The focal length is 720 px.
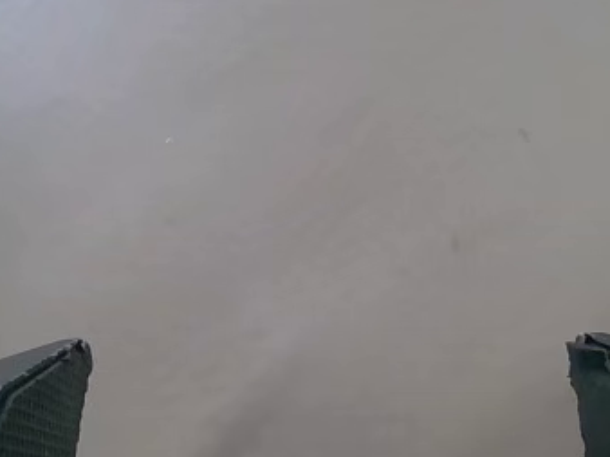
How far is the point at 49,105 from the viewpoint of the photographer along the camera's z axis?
0.816 feet

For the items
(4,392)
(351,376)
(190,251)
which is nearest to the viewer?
(4,392)

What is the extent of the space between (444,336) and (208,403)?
5.3 centimetres

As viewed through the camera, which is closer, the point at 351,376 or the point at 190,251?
the point at 351,376

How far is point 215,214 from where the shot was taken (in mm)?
194

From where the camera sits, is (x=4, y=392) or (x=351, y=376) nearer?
(x=4, y=392)

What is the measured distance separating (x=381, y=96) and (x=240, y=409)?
0.104m

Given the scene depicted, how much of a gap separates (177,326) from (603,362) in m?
0.105

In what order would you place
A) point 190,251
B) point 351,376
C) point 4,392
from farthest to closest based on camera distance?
point 190,251 > point 351,376 > point 4,392

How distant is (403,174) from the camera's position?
0.619 ft

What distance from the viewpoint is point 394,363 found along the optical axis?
0.493ft

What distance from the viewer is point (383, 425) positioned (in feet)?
0.461

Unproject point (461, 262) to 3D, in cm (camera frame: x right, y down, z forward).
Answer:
(3.6, 0.8, 16.5)

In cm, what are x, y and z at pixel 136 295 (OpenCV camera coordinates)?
(-4.4, 1.7, 18.0)

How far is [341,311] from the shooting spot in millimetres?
163

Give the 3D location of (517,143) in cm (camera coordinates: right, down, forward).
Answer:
(5.4, -2.1, 18.7)

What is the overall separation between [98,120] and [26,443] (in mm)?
177

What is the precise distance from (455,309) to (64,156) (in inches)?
5.44

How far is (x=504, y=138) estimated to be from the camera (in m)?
0.190

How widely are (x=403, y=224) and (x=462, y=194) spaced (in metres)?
0.017

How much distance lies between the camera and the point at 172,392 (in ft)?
0.518

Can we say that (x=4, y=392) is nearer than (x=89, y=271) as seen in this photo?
Yes

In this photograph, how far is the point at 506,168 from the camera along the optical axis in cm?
18.2
